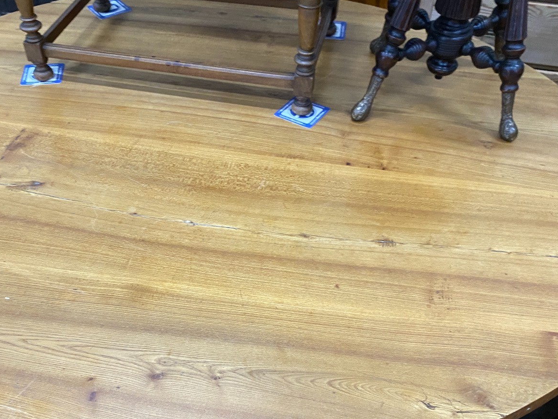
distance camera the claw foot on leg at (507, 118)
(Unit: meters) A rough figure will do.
1.47
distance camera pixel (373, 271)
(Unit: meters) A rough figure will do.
1.24
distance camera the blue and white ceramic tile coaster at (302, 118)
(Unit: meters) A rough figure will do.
1.53
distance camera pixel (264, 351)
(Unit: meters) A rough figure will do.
1.13
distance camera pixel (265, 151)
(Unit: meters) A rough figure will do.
1.45
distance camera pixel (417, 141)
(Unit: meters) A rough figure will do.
1.48
